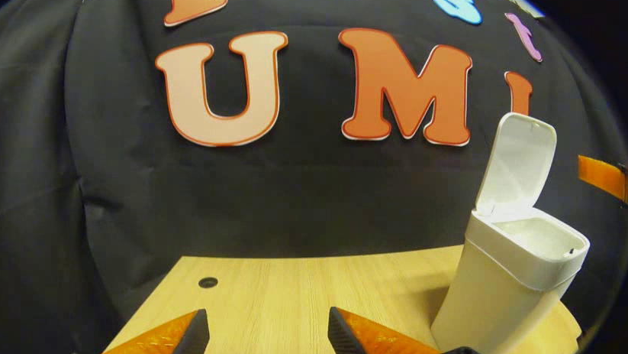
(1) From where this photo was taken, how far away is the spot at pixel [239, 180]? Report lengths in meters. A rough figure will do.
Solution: Roughly 0.51 meters.
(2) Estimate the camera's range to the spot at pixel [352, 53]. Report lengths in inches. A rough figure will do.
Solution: Approximately 18 inches.
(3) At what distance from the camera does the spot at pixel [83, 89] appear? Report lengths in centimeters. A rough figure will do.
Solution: I'd say 35 centimeters.
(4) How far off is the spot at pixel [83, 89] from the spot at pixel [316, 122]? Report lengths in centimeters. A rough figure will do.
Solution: ~56 centimeters
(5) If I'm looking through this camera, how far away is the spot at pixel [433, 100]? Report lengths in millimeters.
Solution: The spot at pixel [433, 100] sits about 495 millimeters away.
